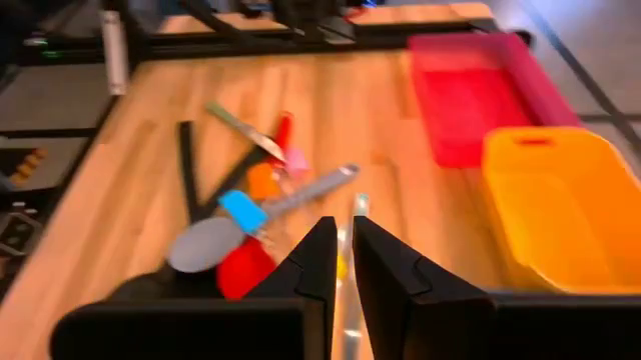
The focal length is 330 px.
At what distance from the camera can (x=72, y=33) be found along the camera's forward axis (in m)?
0.71

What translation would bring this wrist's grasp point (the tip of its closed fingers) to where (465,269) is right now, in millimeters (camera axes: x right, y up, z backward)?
(162, -89, -270)

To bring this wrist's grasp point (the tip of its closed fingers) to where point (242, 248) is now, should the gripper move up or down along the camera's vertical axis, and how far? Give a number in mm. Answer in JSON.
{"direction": "down", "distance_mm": 66}

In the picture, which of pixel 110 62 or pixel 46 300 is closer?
pixel 46 300

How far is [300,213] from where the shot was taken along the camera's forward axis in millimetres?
437

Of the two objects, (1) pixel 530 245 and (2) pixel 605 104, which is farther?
(2) pixel 605 104

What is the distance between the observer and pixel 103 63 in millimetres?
695

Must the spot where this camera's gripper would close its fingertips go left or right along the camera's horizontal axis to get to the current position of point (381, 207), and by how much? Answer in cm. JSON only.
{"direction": "right", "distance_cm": 7.4}

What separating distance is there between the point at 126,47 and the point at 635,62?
8.442 ft

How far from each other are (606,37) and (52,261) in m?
2.89

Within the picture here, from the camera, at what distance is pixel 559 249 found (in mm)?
382

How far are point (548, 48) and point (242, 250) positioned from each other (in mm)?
2404

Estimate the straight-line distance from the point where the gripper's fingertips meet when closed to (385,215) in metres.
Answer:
0.33

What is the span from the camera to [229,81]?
62.5 centimetres

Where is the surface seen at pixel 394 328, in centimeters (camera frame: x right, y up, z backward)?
(1.6, -3.2, -7.0)

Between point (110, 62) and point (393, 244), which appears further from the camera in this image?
point (110, 62)

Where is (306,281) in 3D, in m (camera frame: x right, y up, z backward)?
(-0.002, -0.020, -0.064)

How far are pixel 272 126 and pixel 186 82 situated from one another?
0.732ft

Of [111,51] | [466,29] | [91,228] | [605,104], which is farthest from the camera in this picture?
[605,104]

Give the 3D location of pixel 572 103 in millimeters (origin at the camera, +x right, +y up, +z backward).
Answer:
(1345, 393, -1702)

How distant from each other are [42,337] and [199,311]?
465 mm

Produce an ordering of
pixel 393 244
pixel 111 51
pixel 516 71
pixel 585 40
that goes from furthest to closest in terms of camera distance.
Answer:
pixel 585 40 > pixel 111 51 > pixel 516 71 > pixel 393 244

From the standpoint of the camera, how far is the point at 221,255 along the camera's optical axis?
14.86 inches

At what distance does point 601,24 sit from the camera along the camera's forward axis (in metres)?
2.13

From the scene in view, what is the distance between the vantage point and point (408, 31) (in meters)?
0.67

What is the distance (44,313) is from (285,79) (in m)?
0.49

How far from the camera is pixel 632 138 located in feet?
5.04
